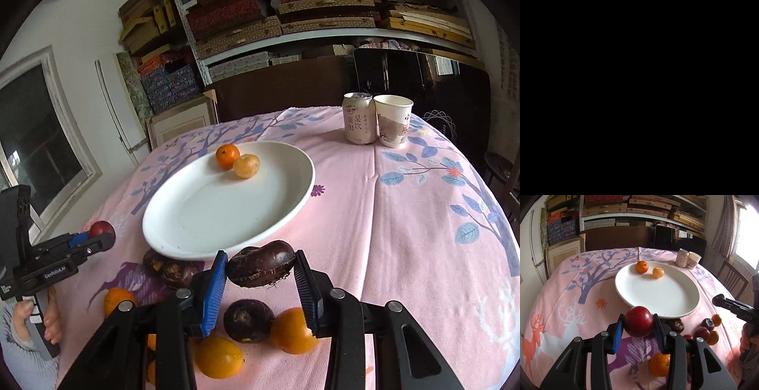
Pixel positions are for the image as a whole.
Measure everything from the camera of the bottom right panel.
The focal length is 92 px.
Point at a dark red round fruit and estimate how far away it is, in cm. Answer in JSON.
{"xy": [638, 322], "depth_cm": 9.7}
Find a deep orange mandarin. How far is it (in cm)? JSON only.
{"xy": [642, 267], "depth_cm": 30.4}
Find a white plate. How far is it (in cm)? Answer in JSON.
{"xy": [654, 294], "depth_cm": 25.7}
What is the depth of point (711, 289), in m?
0.31
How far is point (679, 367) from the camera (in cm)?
4.0
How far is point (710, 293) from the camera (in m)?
0.29
